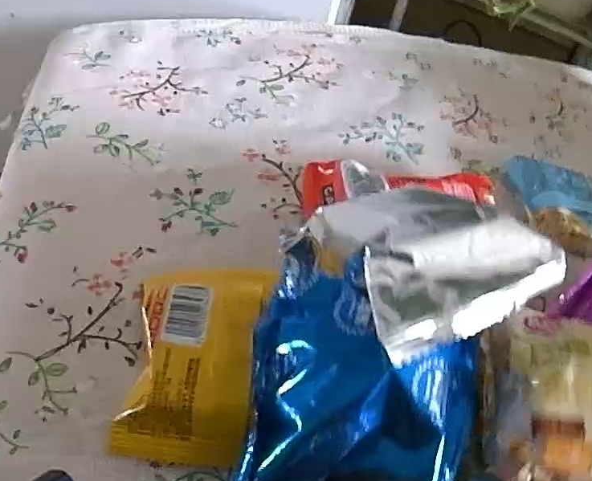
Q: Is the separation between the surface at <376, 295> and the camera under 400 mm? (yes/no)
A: Yes
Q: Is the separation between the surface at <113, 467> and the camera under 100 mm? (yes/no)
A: No
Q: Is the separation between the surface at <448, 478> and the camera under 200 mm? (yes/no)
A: Yes
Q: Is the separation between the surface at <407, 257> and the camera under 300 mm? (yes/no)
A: Yes
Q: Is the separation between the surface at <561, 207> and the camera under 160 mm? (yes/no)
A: No
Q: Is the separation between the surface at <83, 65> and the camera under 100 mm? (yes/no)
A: No
